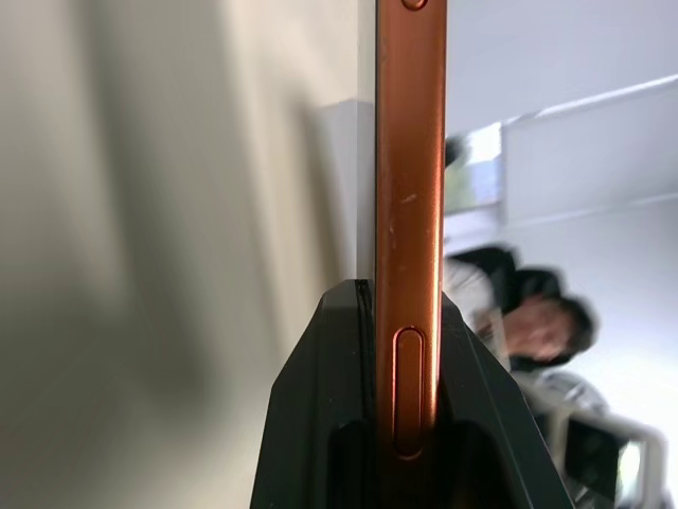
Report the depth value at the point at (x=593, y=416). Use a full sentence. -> The distance from the camera to the point at (x=593, y=416) comes out to 232 millimeters.
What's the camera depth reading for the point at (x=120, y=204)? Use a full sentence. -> From the lens, the point at (x=120, y=204) is about 98 millimeters away.
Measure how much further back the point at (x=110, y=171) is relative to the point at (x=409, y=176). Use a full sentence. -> Relative to the camera, the point at (x=110, y=171) is deeper than the point at (x=409, y=176) by 36 millimeters.
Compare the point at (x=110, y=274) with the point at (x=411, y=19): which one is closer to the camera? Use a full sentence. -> Comparing the point at (x=110, y=274) with the point at (x=411, y=19), the nearer to the camera is the point at (x=411, y=19).
